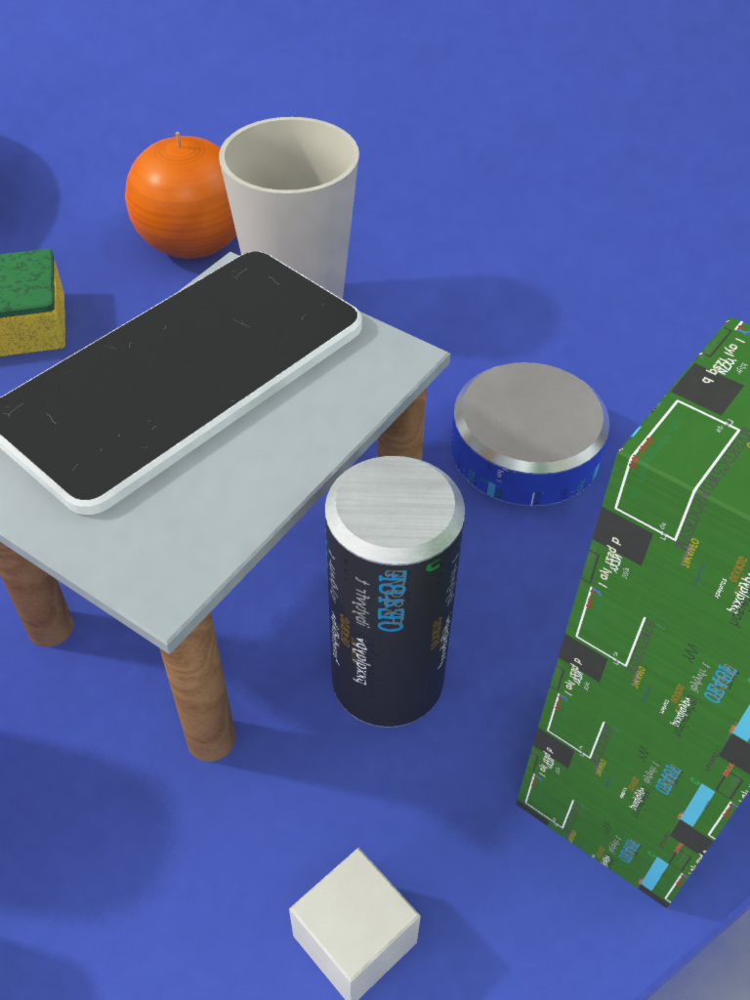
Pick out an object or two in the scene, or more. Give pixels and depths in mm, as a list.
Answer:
- phone (170,380): 431 mm
- box (659,642): 308 mm

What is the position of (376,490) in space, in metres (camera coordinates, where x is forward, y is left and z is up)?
(0.383, -0.001, 0.004)

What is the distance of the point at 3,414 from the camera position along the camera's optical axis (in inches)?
16.42

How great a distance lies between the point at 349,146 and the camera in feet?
1.90

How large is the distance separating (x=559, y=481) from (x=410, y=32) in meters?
0.56

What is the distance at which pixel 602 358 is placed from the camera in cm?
63.1

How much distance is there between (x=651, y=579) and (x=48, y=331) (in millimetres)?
446

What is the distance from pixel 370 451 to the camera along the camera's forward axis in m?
0.58

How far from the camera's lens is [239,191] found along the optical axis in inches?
21.82

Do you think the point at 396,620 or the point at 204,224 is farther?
the point at 204,224

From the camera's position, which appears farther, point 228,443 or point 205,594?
point 228,443

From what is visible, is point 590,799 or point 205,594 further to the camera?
point 590,799

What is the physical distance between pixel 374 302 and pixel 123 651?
11.56 inches

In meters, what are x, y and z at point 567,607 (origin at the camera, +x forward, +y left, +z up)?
(0.511, -0.097, -0.055)

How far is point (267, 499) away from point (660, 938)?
0.24 meters

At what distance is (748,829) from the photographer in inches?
17.23

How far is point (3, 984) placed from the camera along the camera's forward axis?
39.4 cm

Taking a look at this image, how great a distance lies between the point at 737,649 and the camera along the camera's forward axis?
0.944 ft
